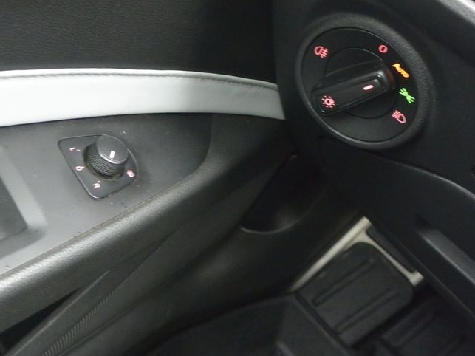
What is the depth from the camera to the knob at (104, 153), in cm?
36.1
